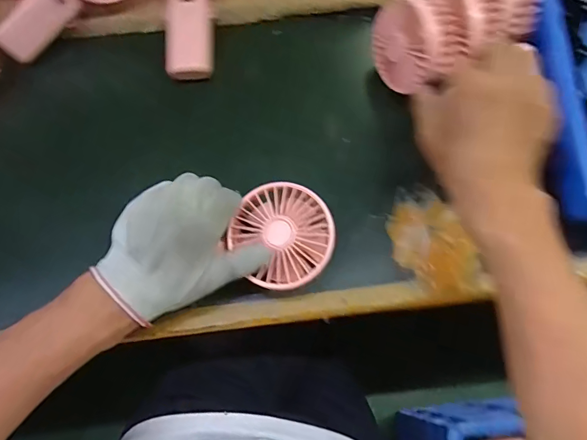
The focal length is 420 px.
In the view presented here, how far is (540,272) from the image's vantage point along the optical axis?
10.82 inches

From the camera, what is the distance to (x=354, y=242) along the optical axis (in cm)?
38.7

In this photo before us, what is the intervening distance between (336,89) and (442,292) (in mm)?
231

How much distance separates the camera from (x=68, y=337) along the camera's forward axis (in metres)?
0.302

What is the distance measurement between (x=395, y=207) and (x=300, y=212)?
0.345 ft

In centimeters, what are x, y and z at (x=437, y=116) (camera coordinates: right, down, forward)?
(11.3, -8.2, 33.0)

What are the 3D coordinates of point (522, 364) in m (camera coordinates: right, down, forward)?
(0.153, 0.096, 0.288)

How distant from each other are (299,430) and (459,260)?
0.242m

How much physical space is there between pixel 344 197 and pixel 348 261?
0.212ft

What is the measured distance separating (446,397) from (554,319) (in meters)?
0.811

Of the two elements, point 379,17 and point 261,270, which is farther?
point 379,17

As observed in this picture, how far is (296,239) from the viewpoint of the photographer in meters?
0.341

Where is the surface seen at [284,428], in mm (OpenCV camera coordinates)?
(-9, 215, 444)

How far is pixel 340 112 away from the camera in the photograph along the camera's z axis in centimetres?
43.8

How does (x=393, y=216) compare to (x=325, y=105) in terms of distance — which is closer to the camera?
(x=393, y=216)

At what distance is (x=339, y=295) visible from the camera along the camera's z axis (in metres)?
0.373

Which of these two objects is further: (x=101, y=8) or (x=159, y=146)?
(x=159, y=146)

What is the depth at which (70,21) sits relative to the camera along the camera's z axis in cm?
44.4

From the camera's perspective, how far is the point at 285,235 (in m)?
0.341

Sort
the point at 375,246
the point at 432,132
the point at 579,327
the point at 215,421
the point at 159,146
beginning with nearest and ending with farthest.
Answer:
the point at 579,327
the point at 432,132
the point at 375,246
the point at 215,421
the point at 159,146

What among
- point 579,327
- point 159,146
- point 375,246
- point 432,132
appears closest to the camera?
point 579,327

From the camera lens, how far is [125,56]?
1.515ft

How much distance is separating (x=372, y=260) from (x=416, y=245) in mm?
43
